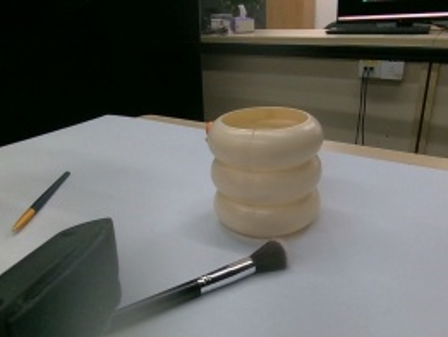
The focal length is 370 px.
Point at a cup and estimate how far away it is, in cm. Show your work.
Position in the image: (266, 172)
Edges: (211, 172), (320, 172)
Span in pixels = 320 - 211 = 109 px
True span ≈ 9.5 cm
Depth = focal length * true span / span in pixels = 370 * 9.5 / 109 = 32.2 cm
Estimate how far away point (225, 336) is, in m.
0.24
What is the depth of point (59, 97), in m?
1.25
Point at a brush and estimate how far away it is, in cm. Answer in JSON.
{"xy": [218, 277], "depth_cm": 27.7}
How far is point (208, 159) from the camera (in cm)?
52.4
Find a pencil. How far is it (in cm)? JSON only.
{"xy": [40, 200], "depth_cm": 41.0}
